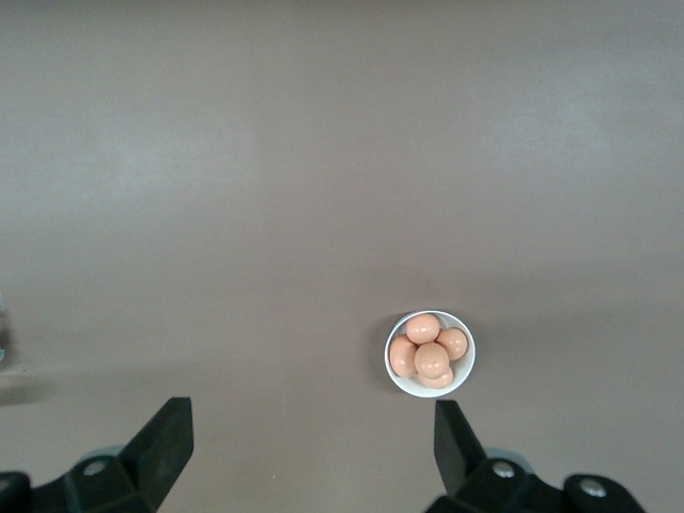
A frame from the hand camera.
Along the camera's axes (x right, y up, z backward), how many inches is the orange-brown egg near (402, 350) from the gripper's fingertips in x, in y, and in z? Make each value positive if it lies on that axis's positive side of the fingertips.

3.4, -2.4, -14.8

